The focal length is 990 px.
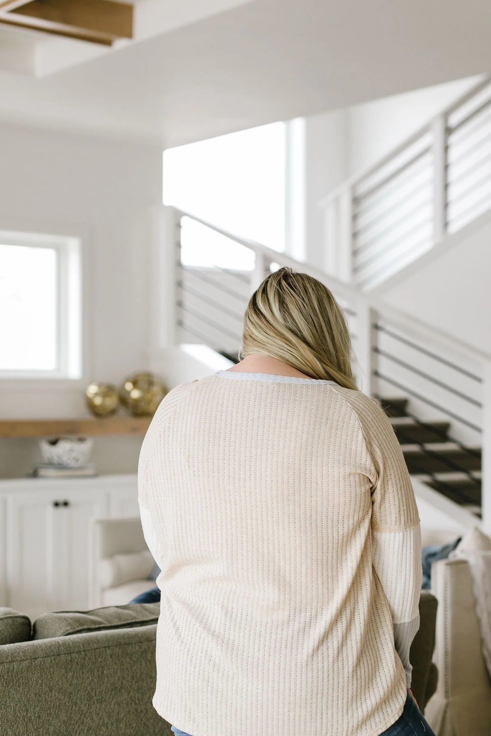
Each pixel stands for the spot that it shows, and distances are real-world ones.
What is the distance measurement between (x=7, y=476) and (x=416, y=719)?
4705 millimetres

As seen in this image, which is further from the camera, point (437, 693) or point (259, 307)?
point (437, 693)

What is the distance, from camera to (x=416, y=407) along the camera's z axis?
22.6ft

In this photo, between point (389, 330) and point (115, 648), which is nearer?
point (115, 648)

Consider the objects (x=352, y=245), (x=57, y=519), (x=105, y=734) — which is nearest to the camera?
(x=105, y=734)

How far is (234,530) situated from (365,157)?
811cm

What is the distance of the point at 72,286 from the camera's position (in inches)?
244

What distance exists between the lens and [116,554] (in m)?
4.66

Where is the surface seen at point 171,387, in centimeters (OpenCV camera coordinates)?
(-46, 12, 620)

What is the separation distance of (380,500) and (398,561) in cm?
10

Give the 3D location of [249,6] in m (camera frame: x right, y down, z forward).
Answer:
(0.02, -1.41, 3.92)

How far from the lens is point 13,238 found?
239 inches

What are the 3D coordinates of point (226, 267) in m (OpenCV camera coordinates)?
(-0.15, -0.82, 8.16)

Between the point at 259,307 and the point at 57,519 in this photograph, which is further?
the point at 57,519

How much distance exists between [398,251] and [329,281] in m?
3.37

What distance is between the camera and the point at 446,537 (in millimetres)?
4454

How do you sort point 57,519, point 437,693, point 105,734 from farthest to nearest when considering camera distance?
1. point 57,519
2. point 437,693
3. point 105,734

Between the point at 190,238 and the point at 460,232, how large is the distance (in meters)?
2.44

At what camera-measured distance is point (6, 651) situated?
195 centimetres

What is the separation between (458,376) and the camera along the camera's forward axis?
6.61m

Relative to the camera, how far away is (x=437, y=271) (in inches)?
264

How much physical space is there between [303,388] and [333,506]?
0.57ft

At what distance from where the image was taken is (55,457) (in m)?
5.68
